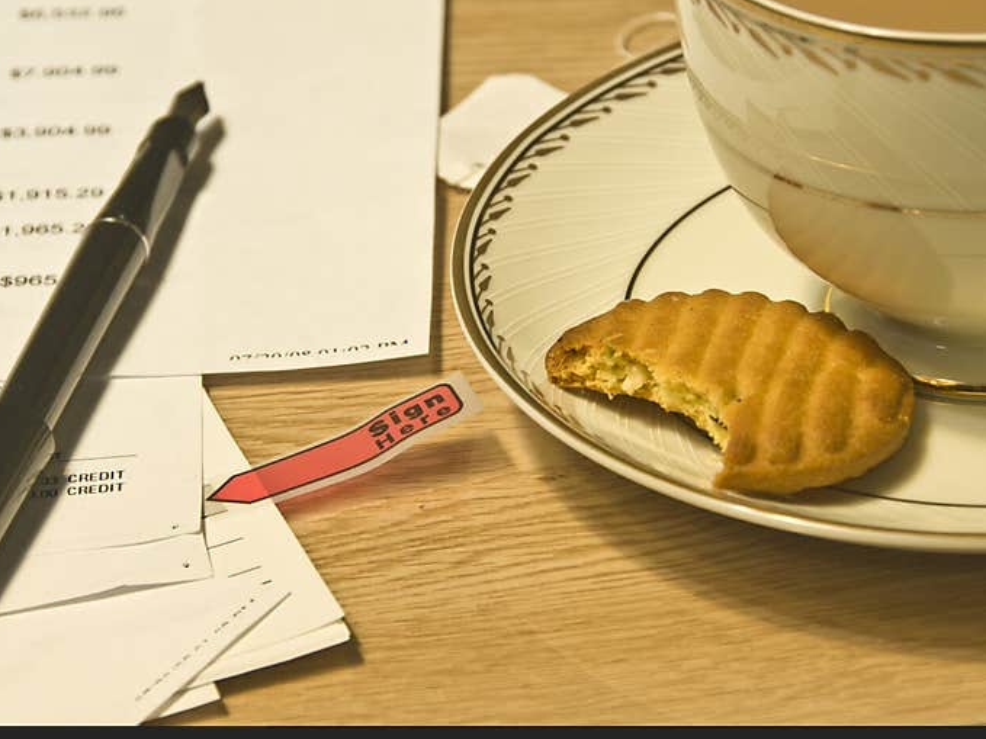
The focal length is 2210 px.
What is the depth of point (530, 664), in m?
0.355
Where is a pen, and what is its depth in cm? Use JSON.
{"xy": [6, 436], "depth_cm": 37.9}
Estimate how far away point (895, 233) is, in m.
0.361
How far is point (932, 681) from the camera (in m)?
0.345
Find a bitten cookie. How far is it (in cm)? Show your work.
Location: (750, 382)
Endpoints: (564, 333), (906, 429)
Apparent span = sqrt((906 - 564)**2 + (429 - 333)**2) = 355 px
True span ~ 5.9 cm
Distance = focal length * true span / apparent span = 2210 * 5.9 / 355 = 36.7 cm
